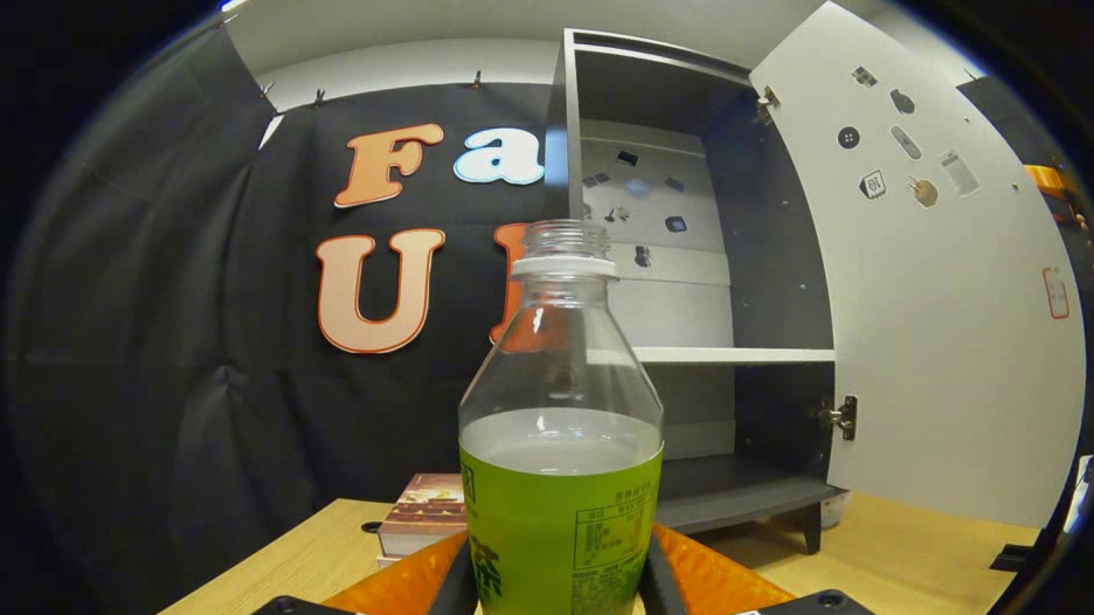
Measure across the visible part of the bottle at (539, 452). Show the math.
True size ~ 5.8 cm
Endpoints: (459, 452), (663, 452)
Size in the image = 663 - 459 = 204 px
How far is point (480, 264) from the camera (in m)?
0.78
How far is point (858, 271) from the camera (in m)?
0.34
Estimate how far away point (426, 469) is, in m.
0.77
